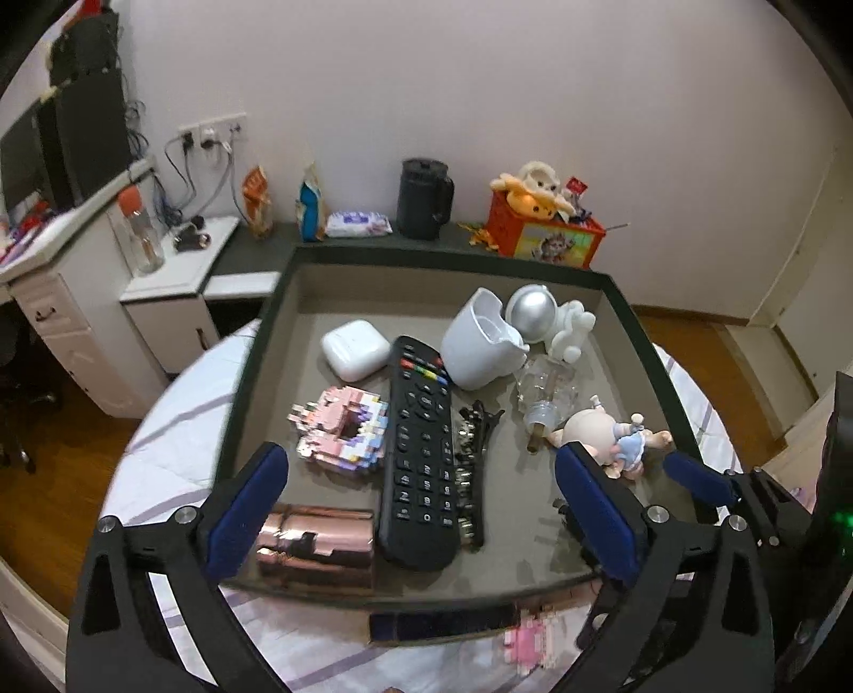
How far should the jaws open to grab the small white box? [centimetres] A rough figure will do. Return JSON. Answer: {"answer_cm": 4}
Quick one: the black remote control or the small white box, which is farther out from the camera? Return JSON. Answer: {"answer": "small white box"}
Estimate the distance that separates the small white box seen at (356, 349) and the black remote control seen at (419, 535). [centimetres] A rough figure will do. Return JSON. Answer: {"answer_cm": 13}
